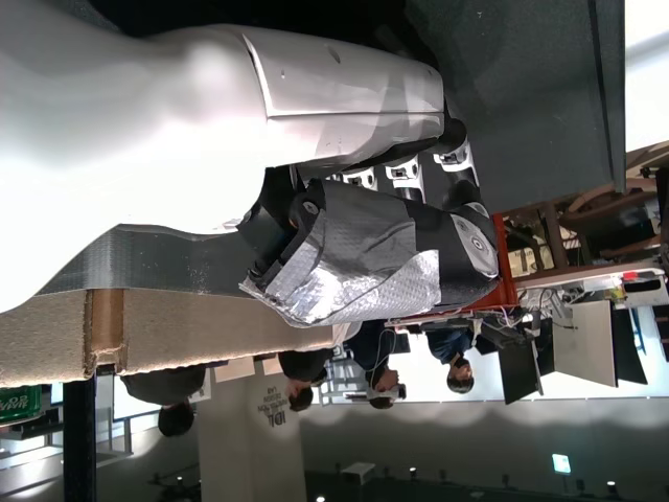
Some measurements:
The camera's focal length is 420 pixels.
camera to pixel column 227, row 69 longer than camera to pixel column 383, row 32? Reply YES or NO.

NO

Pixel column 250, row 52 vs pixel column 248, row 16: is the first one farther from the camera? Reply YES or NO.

NO

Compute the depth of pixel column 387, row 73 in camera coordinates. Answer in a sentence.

Its depth is about 12.9 cm.

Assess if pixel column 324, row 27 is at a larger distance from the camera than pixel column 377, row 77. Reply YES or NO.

YES

